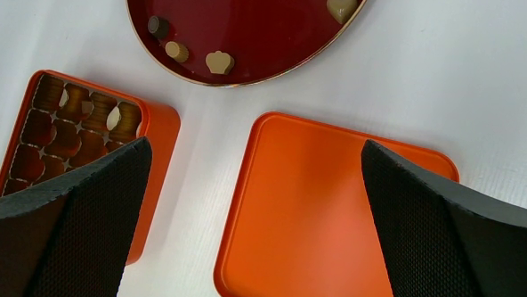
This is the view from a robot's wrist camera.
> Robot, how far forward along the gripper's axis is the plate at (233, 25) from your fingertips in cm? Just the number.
22.5
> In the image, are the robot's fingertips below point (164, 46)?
yes
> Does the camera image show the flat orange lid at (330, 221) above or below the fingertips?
below
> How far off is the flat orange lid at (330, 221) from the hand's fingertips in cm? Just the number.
19.5
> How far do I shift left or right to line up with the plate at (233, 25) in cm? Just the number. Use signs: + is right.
-2.8
